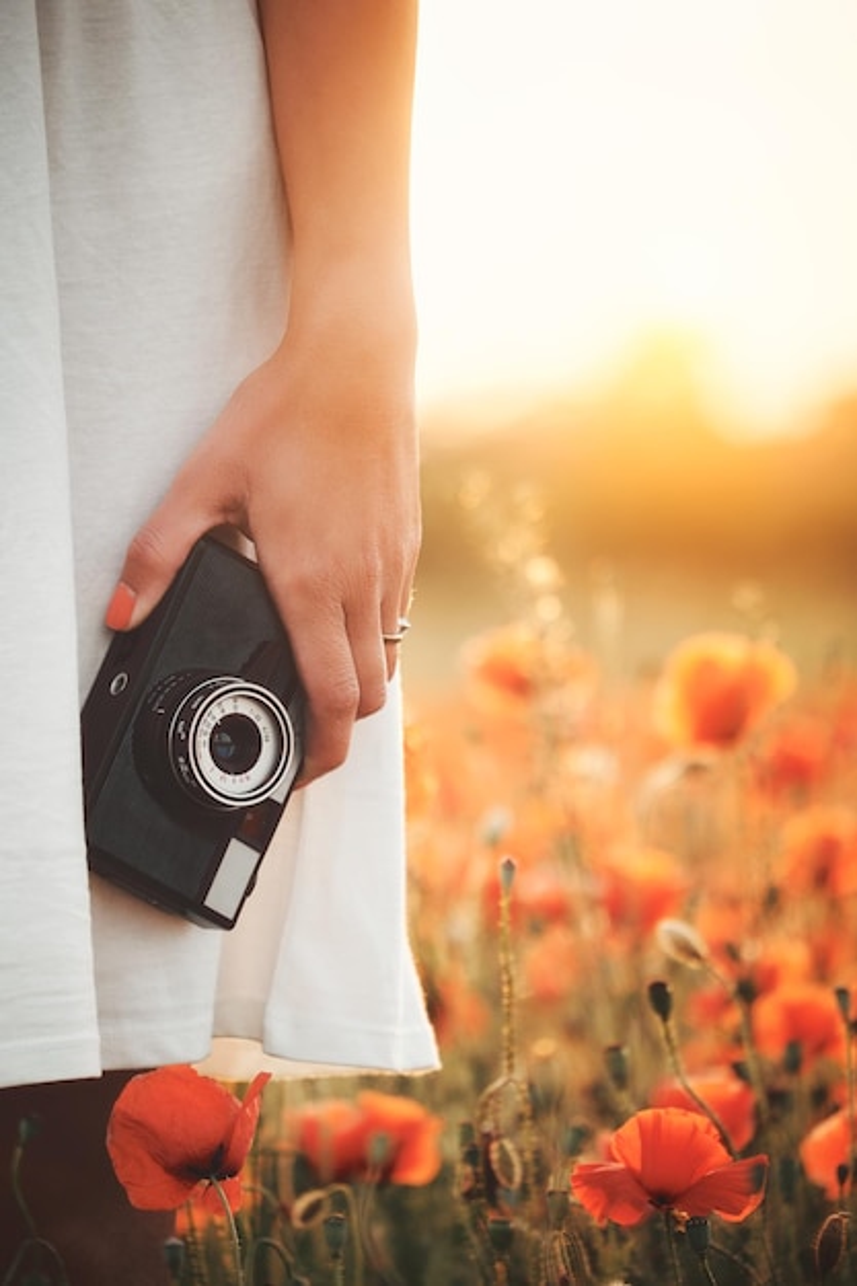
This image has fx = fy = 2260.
camera range to the poppy flower at (x=668, y=1171) (millimeters) = 739
the vintage camera at (x=194, y=742) observed depth (millimeters) = 706
depth to pixel (x=35, y=701) (millimeters) = 665
measured depth of pixel (x=282, y=237) (millimeters) = 756
distance from the vintage camera at (x=194, y=742) to the poppy flower at (x=668, y=1171) (millimeters) = 210
true distance pixel (x=220, y=1) to pixel (x=282, y=237) (millimeters) = 78
3D distance between pixel (x=165, y=978) and pixel (x=35, y=701) (millimeters) = 108
